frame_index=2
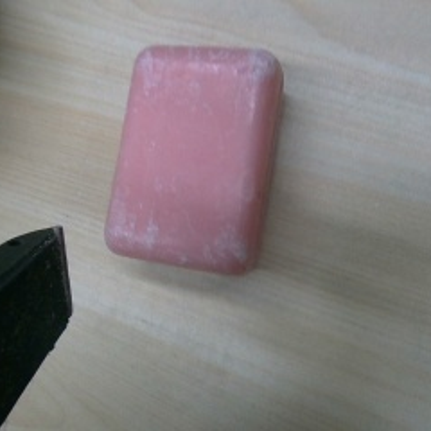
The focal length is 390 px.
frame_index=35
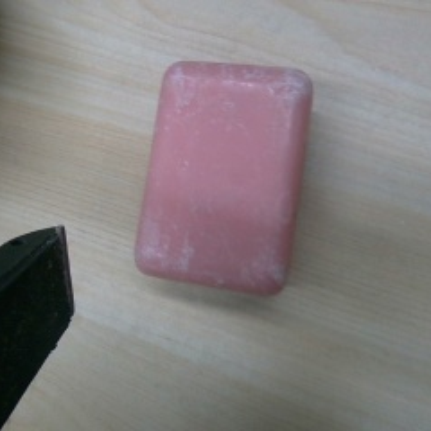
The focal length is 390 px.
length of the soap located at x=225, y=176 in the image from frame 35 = 7 cm
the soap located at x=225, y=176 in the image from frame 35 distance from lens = 13 cm
